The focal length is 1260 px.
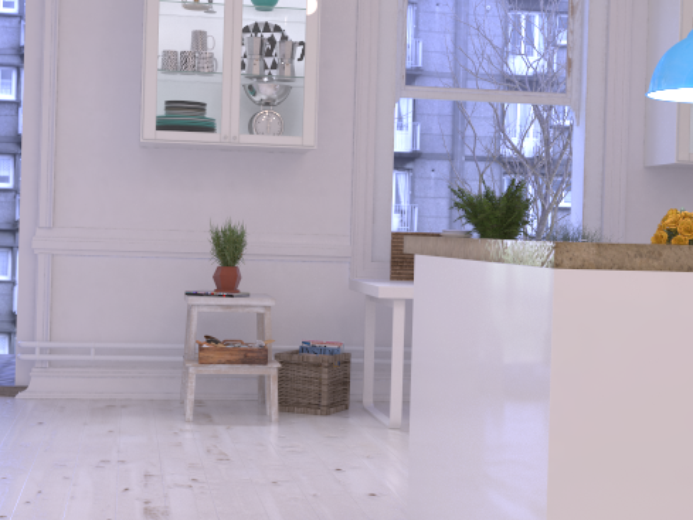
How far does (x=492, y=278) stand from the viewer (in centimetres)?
244

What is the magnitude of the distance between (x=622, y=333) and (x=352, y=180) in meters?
4.30

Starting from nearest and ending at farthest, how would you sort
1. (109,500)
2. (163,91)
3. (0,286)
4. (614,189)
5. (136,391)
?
1. (109,500)
2. (163,91)
3. (136,391)
4. (614,189)
5. (0,286)

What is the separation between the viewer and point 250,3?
5846 mm

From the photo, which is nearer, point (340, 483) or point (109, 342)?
point (340, 483)

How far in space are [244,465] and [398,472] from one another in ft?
1.82

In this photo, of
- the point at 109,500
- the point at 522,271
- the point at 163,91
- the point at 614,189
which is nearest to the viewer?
the point at 522,271

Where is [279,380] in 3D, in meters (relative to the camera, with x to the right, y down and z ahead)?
(-0.31, 0.56, 5.89)

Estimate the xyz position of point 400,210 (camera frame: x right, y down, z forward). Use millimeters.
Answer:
(420, -388, 9811)

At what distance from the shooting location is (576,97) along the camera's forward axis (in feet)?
21.9

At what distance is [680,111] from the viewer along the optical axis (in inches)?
245

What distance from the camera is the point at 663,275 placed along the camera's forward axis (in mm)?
2120

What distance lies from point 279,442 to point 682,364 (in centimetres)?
305

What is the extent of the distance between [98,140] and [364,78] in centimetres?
137

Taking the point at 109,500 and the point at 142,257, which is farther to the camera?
the point at 142,257

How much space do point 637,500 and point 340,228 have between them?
430 centimetres

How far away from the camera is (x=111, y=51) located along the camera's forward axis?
6.13 metres

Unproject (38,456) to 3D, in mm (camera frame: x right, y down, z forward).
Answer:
(-1113, 713, 4554)

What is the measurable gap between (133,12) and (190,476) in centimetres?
275

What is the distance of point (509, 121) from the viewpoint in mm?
9942

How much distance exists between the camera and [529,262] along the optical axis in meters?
2.21

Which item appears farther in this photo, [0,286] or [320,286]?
[0,286]

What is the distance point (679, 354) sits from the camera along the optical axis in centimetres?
213
